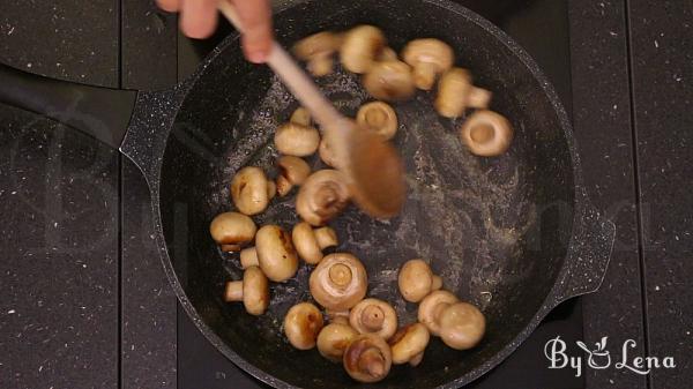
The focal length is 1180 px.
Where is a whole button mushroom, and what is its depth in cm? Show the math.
Location: (338, 282)
Edges: (318, 301), (359, 261)
Span in pixels = sqrt((359 - 318)^2 + (301 - 261)^2) = 57 px
True span: about 4.0 cm
Depth = focal length * true span / span in pixels = 1180 * 4.0 / 57 = 82.8 cm
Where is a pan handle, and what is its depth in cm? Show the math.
Location: (587, 255)
Edges: (573, 297), (598, 211)
Span in pixels = sqrt((598 - 573)^2 + (297 - 211)^2) = 90 px
True span: about 5.8 cm
Depth = focal length * true span / span in pixels = 1180 * 5.8 / 90 = 76.0 cm
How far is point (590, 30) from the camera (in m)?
0.863
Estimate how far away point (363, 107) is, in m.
0.855
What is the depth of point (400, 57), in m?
0.858
